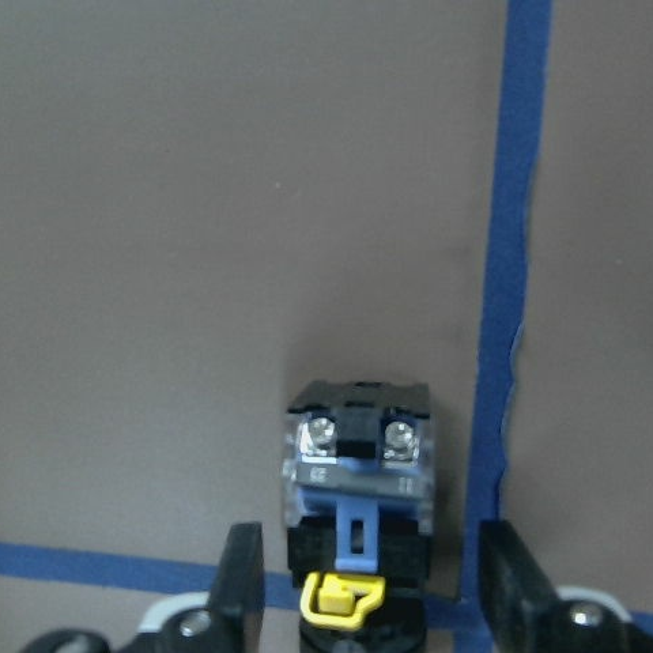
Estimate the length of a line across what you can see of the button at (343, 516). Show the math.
Actual span ≈ 3.1 cm
Edge pixels: (283, 516), (434, 516)
Span in the image = 434 − 283 = 151 px
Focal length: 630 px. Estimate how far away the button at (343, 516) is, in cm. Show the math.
Depth = focal length × actual span ÷ span in the image = 630 × 3.1 ÷ 151 = 12.9 cm
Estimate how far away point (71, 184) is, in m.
0.164
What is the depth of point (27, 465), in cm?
17.4
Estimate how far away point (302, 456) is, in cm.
12.8
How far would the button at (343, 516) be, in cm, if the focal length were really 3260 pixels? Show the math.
Depth = focal length × actual span ÷ span in the image = 3260 × 3.1 ÷ 151 = 66.9 cm
